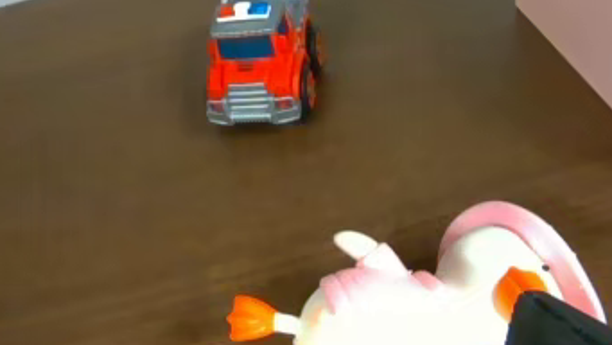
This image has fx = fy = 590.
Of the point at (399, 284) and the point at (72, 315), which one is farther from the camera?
the point at (72, 315)

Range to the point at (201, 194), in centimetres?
32.3 centimeters

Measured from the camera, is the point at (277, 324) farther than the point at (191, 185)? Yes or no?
no

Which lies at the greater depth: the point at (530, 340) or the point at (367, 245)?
the point at (367, 245)

